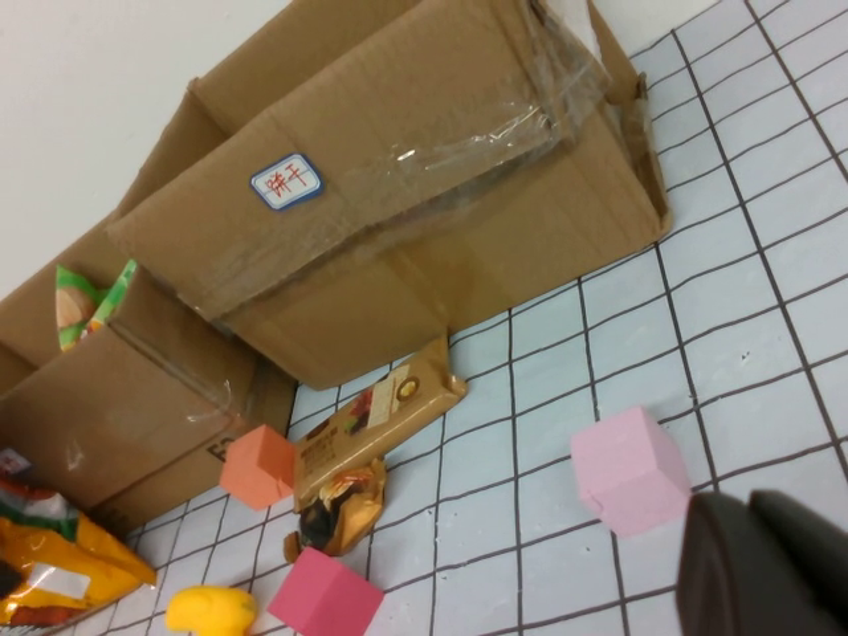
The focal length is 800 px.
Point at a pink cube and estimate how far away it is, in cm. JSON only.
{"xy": [635, 469], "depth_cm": 32.8}
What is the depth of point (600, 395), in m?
0.41
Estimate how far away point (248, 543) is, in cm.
52.2
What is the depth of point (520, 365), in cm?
46.4
